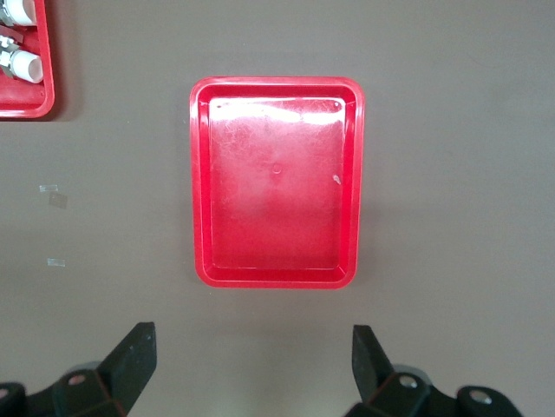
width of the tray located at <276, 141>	26.0 cm
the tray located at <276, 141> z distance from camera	53.9 cm
